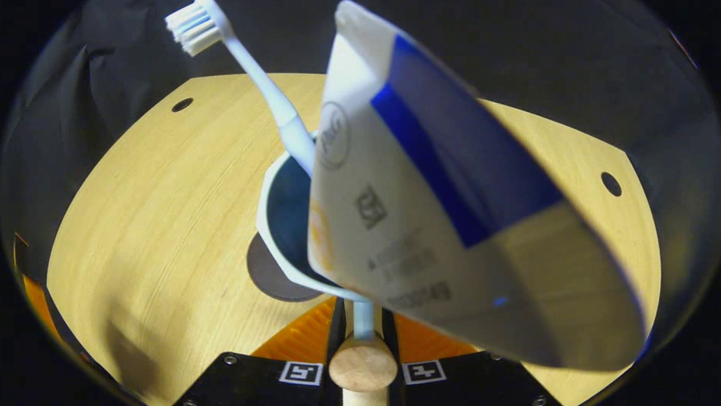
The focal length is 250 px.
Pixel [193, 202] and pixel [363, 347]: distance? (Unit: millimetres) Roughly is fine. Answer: 224 mm
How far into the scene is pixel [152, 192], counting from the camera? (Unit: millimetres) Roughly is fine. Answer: 216 mm
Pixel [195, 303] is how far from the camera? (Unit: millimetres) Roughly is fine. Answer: 150 mm
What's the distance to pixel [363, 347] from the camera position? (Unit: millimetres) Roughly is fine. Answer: 71 mm
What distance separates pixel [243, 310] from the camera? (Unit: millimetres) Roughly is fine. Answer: 151 mm
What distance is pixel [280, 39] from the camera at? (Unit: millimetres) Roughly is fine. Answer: 327 mm
